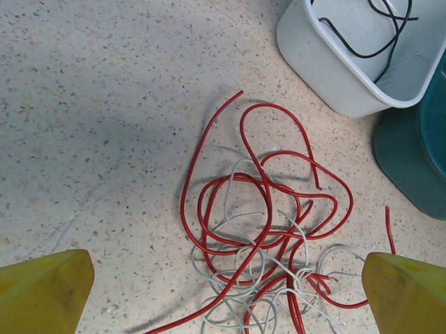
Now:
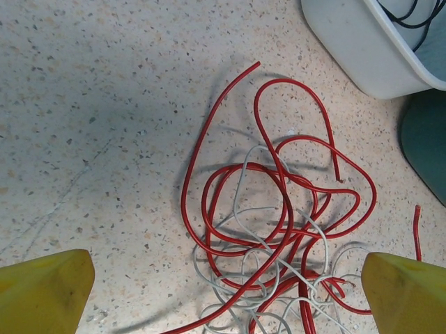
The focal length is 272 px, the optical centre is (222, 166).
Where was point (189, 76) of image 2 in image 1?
[185, 105]
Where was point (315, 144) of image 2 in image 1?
[296, 158]
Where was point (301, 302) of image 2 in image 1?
[288, 294]
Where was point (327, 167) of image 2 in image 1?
[308, 177]
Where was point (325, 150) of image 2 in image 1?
[305, 163]
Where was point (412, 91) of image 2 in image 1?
[376, 109]
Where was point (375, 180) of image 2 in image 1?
[353, 188]
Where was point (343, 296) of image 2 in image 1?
[329, 293]
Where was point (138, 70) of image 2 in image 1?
[142, 101]
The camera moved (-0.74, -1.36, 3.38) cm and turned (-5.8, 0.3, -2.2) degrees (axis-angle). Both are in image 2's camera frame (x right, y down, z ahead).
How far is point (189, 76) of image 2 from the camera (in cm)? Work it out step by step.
Match in image 1: (185, 105)
Lens distortion: small
Without the rotation = (185, 105) rotated by (5.8, -0.3, 2.2) degrees = (185, 74)
Shift in x = 185 - 189 = -4 px, too small to triangulate
Estimated depth: about 19.7 cm
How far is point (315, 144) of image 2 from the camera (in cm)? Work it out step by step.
Match in image 1: (296, 158)
Lens distortion: small
Without the rotation = (296, 158) rotated by (5.8, -0.3, 2.2) degrees = (296, 133)
Shift in x = 296 - 315 = -19 px
Pixels from centre = 296 - 222 = 74 px
Depth = (focal length * move right - pixels from centre * move ahead) / shift = (272 * (-0.74) - 74 * 3.38) / (-19) = (-201.28 - 250.12) / (-19) = -451.4 / (-19) = 23.8 cm
